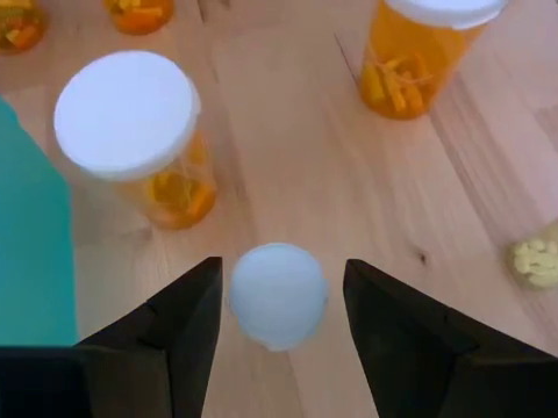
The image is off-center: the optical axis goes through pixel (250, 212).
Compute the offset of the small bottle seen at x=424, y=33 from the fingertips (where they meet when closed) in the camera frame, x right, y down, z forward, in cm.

5.2, -8.4, 2.4

